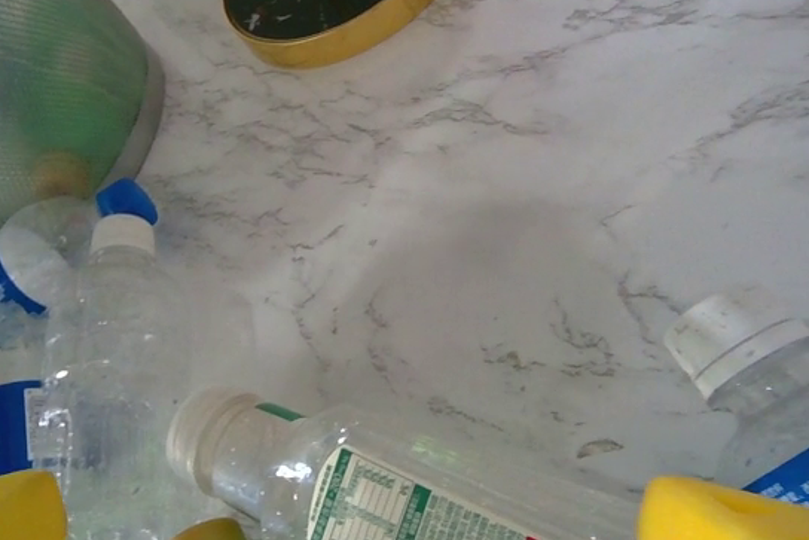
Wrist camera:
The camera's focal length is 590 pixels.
Moving straight at a fixed speed, which of the Pocari Sweat bottle at (23, 267) or the labelled bottle at (753, 357) would take the camera fewer seconds to touch? Return JSON.
=> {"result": "the labelled bottle"}
If you cut out the labelled bottle at (753, 357) and the Pocari Sweat bottle at (23, 267) and pasted them in a row reversing their left-to-right order, which would be leftmost, the Pocari Sweat bottle at (23, 267) or the labelled bottle at (753, 357)? Return JSON.
=> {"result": "the labelled bottle"}
Packing a shelf left to right in the order shown in the photo, does the labelled bottle at (753, 357) go in before or after the Pocari Sweat bottle at (23, 267)? Return JSON.
=> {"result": "after"}
In a NumPy image array indexed as img[row, col] with row 0 at the top, is the row index of the labelled bottle at (753, 357) larger than that of the Pocari Sweat bottle at (23, 267)? Return JSON.
=> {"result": "yes"}
